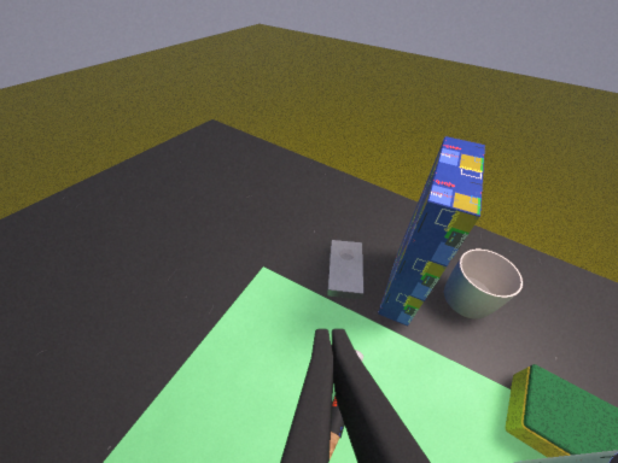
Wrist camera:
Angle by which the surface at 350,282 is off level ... 0°
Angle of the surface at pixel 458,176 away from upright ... 90°
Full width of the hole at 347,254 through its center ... 20 millimeters
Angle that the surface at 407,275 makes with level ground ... 90°
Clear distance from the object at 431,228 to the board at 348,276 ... 24 millimeters
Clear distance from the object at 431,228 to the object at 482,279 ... 30 millimeters
